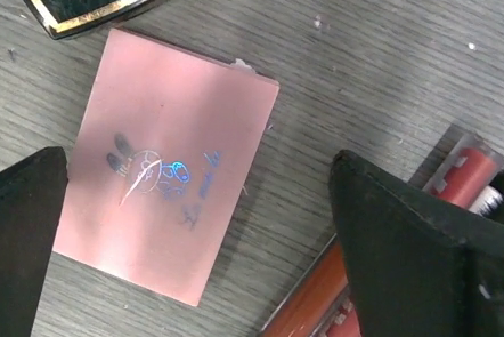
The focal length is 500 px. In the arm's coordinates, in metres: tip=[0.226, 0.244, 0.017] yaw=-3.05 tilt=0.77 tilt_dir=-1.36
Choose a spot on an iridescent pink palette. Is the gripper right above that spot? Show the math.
Iridescent pink palette: at (178, 111)
Where the gripper would land: (193, 160)
Error right in the picture ~ -0.004 m
Error up in the picture ~ 0.015 m
Picture right, in the arm's axes = (cos(yaw), sin(yaw)) = (cos(-3.05), sin(-3.05)) = (-0.996, -0.091)
Picture up, in the arm's axes = (-sin(yaw), cos(yaw)) = (0.091, -0.996)
Move = error right * picture right + error up * picture up = -0.004 * (-0.996, -0.091) + 0.015 * (0.091, -0.996) = (0.005, -0.015) m
Goal = tip + move = (0.226, 0.244) + (0.005, -0.015) = (0.231, 0.229) m
Length of the move = sqrt(0.005**2 + (-0.015)**2) = 0.016 m
Lined up (within 0.02 m)? 0.016 < 0.02, so yes
